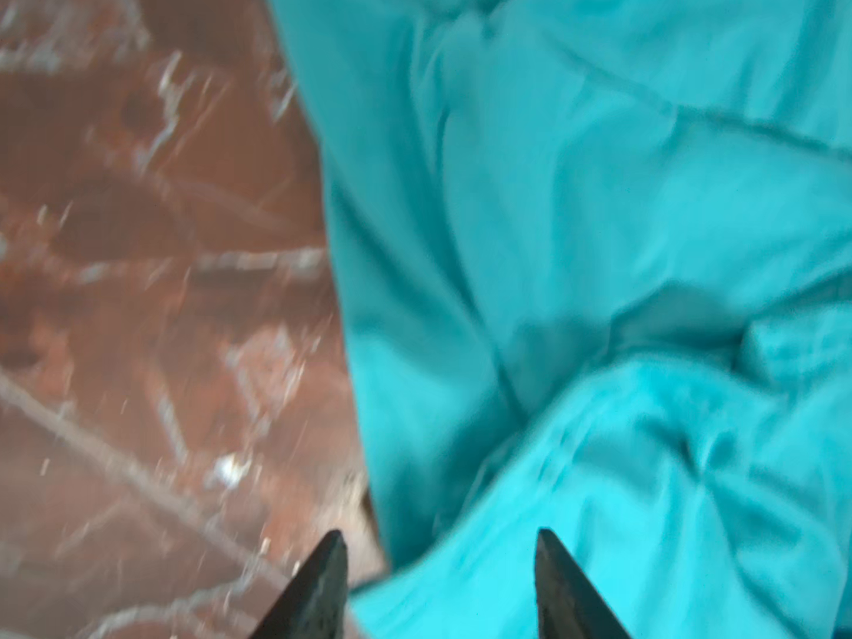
**For this frame, decide whether the end effector is aligned with the teal cloth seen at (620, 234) to within 0.04 meters.**
no

**How far forward, along the gripper's axis, is the teal cloth from the tips of the jaws? Give it in meters.**
Approx. 0.075 meters.

